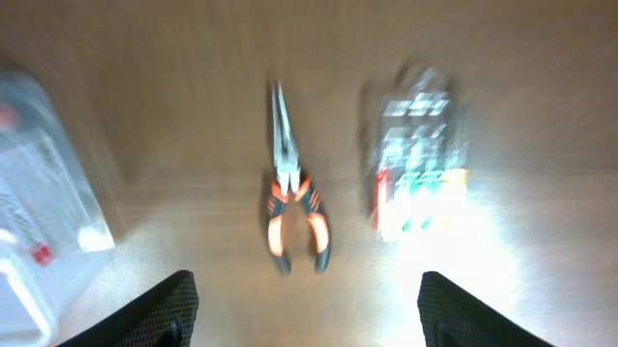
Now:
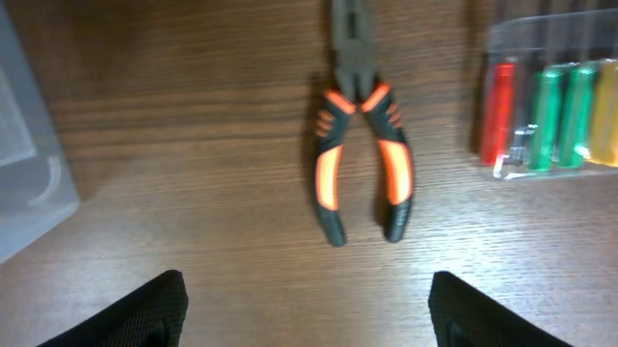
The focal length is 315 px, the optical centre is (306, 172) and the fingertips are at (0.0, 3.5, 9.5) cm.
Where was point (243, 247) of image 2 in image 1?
[225, 274]
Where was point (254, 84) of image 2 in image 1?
[227, 177]
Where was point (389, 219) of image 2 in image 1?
[317, 260]
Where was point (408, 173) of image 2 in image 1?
[327, 234]
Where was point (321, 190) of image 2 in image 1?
[272, 244]
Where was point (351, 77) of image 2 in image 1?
[285, 177]
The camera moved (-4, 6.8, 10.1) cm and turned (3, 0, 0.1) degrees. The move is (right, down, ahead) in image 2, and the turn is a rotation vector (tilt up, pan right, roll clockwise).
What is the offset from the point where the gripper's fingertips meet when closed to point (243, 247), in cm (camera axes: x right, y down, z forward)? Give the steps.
Match in image 1: (225, 274)
Lens distortion: small
Without the rotation = (225, 274) rotated by (-3, 0, -0.1) degrees = (224, 293)
Parallax in y = 293 - 247 = 46 px
Pixels from centre = 293 - 172 = 121 px
Depth = (focal length · move down - pixels from centre · move ahead) / parallax = (315 · 6.8 - 121 · 10.1) / 46 = (2142 - 1222.1) / 46 = 919.9 / 46 = 20.0 cm
Right of the camera = (x - centre x) · depth / focal length = (243 - 306) · 20.0 / 315 = -4.0 cm
Down from the camera = (y - centre y) · depth / focal length = (247 - 172) · 20.0 / 315 = 4.8 cm
Offset = (right, down, depth) - fingertips = (-4.0, 4.8, 20.0) - (0.0, 3.5, 9.5) = (-4.0, 1.3, 10.5) cm
Is that point where the fingertips would close? no
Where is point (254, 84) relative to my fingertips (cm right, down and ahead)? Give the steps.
Match in image 1: (227, 177)
Lens distortion: small
Without the rotation = (227, 177) rotated by (-3, 0, -0.1) degrees = (227, 194)
Parallax in y = 194 - 84 = 110 px
Pixels from centre = 194 - 172 = 22 px
Depth = (focal length · move down - pixels from centre · move ahead) / parallax = (315 · 6.8 - 22 · 10.1) / 110 = (2142 - 222.2) / 110 = 1919.8 / 110 = 17.5 cm
Right of the camera = (x - centre x) · depth / focal length = (254 - 306) · 17.5 / 315 = -2.9 cm
Down from the camera = (y - centre y) · depth / focal length = (84 - 172) · 17.5 / 315 = -4.9 cm
Offset = (right, down, depth) - fingertips = (-2.9, -4.9, 17.5) - (0.0, 3.5, 9.5) = (-2.9, -8.4, 8.0) cm
Is that point where the fingertips would close? no
